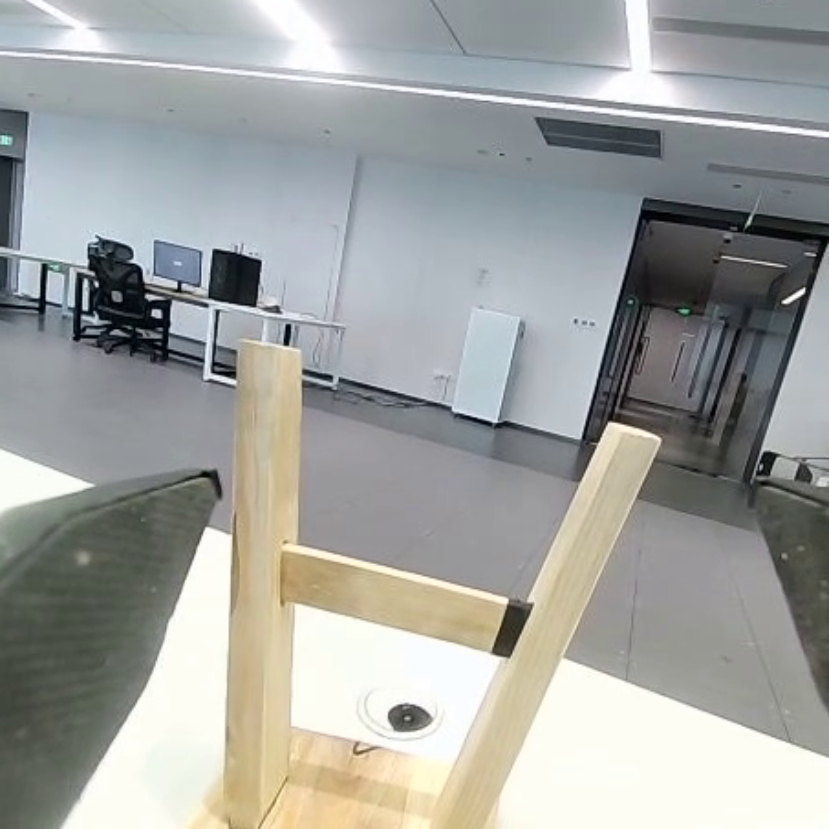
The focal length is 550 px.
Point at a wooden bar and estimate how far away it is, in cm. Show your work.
Location: (319, 579)
Endpoints: (283, 570), (500, 625)
Size in the image = √((500 − 283)² + (625 − 570)²) = 224 px
Physical size ≈ 10.3 cm
Distance = focal length × physical size ÷ size in the image = 550 × 10.3 ÷ 224 = 25.3 cm
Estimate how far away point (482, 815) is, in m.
0.26
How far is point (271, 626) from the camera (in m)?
0.25
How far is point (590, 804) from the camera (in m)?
0.32
